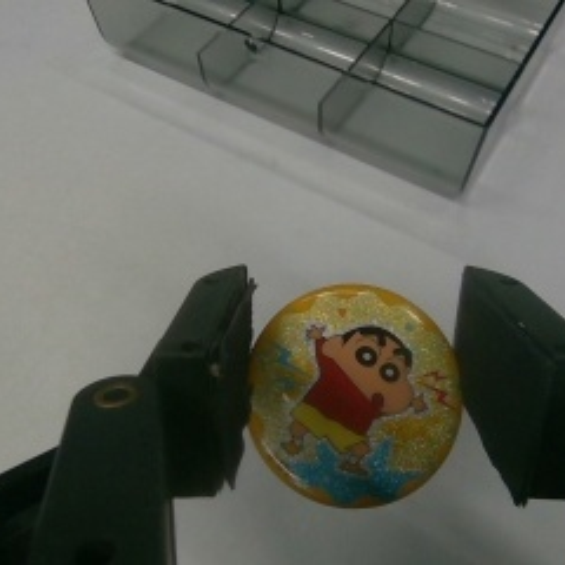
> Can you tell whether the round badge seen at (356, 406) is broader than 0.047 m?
No
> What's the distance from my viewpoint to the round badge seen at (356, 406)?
Close to 0.08 m.
